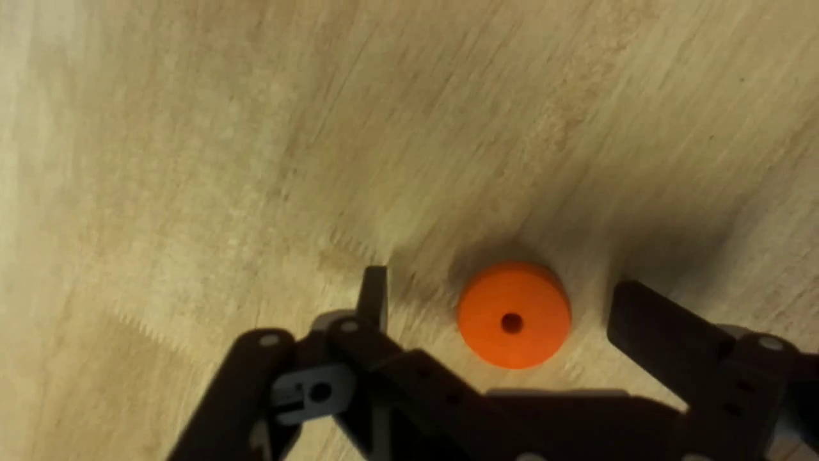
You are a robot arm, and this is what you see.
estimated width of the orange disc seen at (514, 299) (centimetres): 3.7
